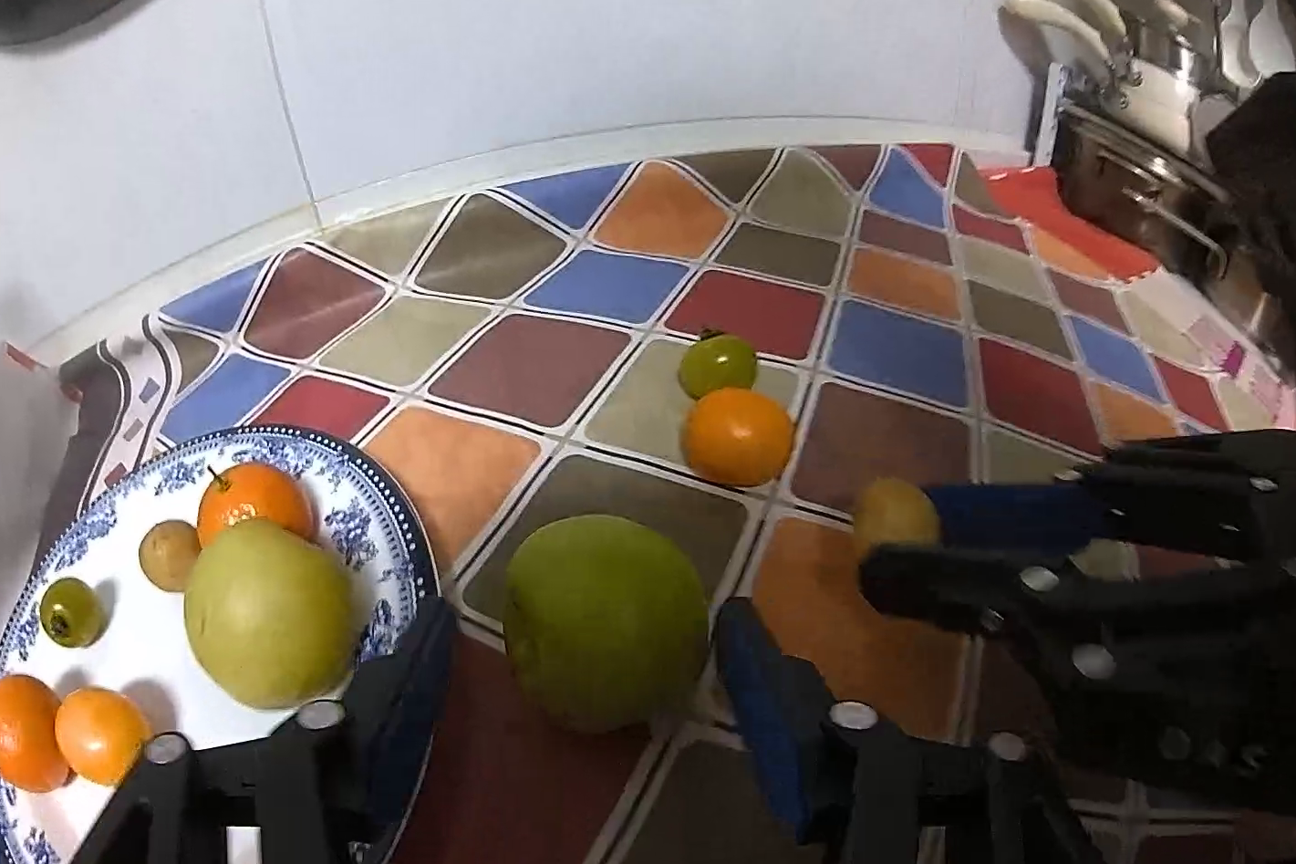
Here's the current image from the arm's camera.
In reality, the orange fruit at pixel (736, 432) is 35 millimeters wide.
